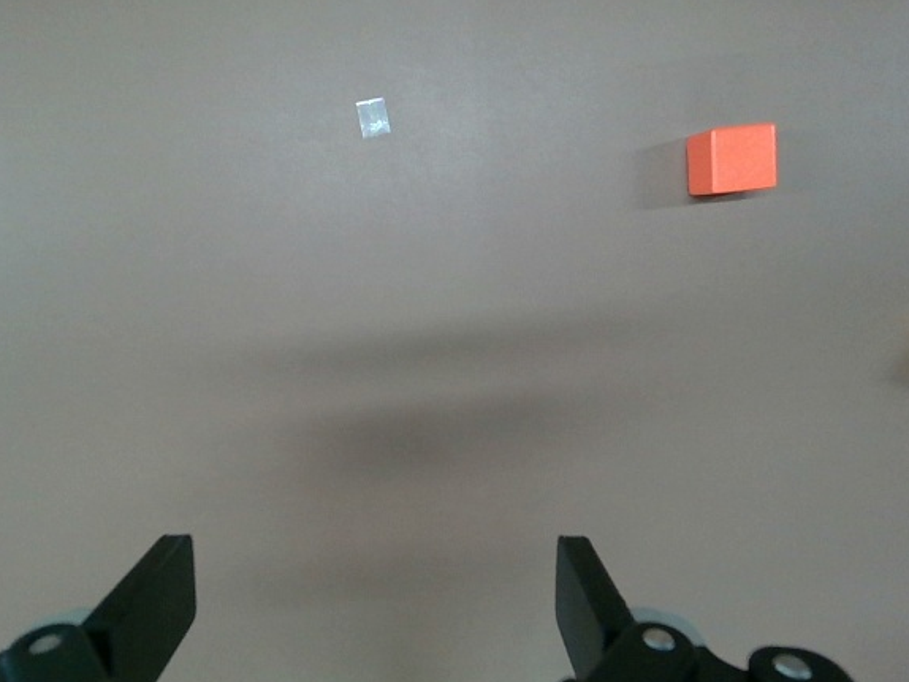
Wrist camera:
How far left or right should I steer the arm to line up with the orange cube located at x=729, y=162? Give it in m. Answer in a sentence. The off-center distance of the orange cube located at x=729, y=162 from the gripper centerline is 0.256 metres right.
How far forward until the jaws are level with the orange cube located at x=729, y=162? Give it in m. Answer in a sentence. Along the gripper's pointing direction, the orange cube located at x=729, y=162 lies ahead of the fingertips by 0.331 metres.
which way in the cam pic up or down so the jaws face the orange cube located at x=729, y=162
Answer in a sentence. To line up on the orange cube located at x=729, y=162, the camera view shows the gripper should go up.
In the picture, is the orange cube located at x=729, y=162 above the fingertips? Yes.
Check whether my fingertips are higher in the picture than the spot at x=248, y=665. Yes.
